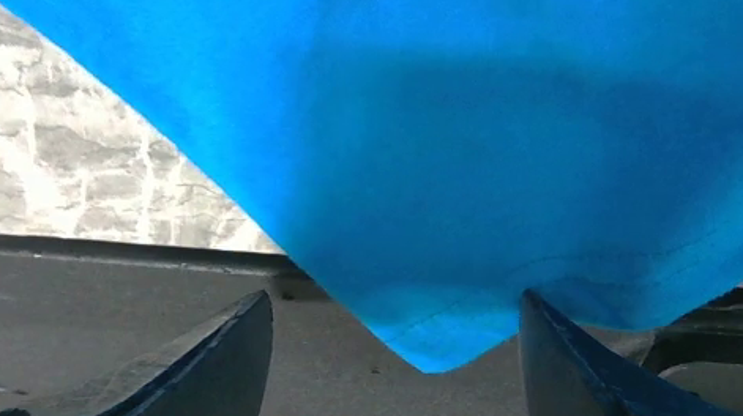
For the fingertips to be even with the blue cloth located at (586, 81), the arm must advance 0.8 cm.
In the photo, the blue cloth is found to the right of the gripper.
